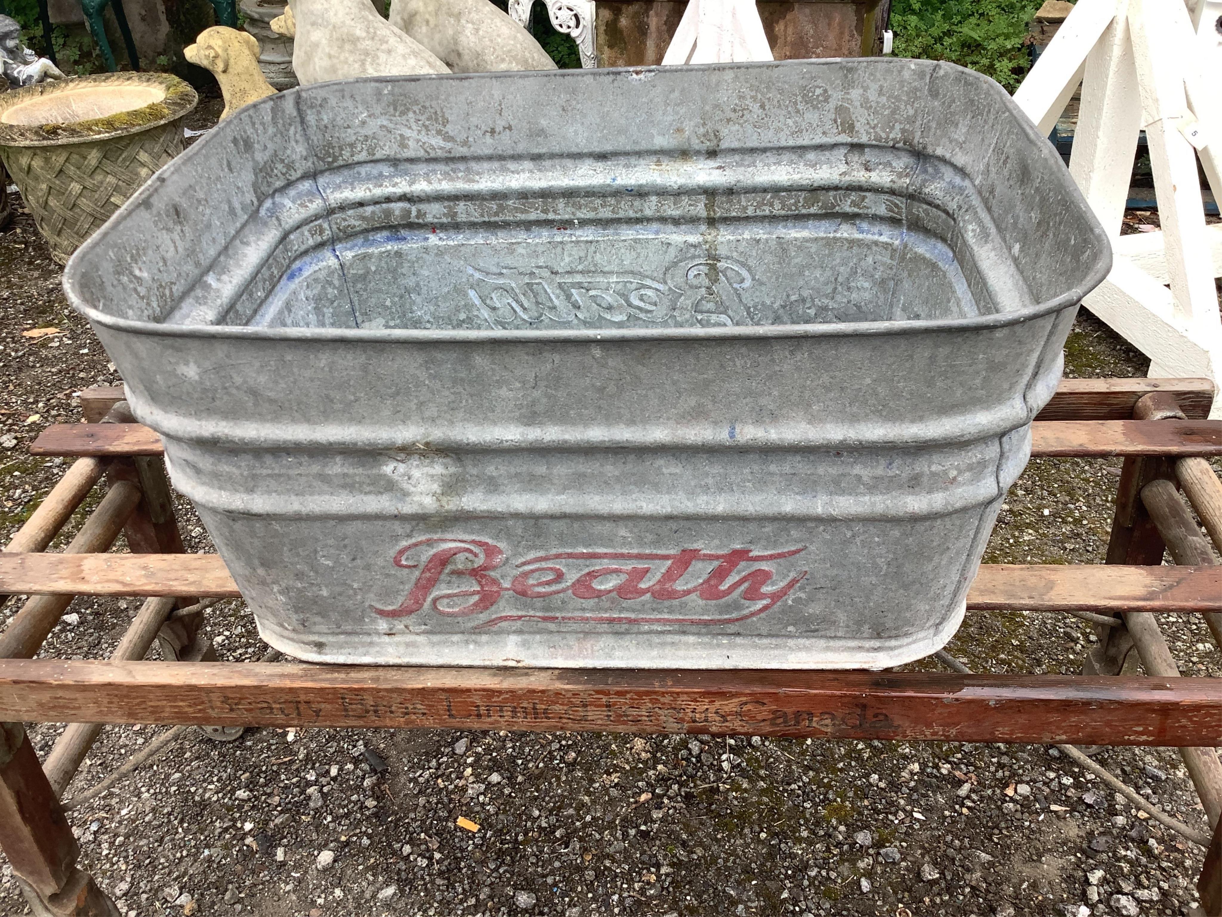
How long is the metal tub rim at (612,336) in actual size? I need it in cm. 58.9 cm.
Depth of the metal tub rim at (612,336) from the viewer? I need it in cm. 73.7 cm.
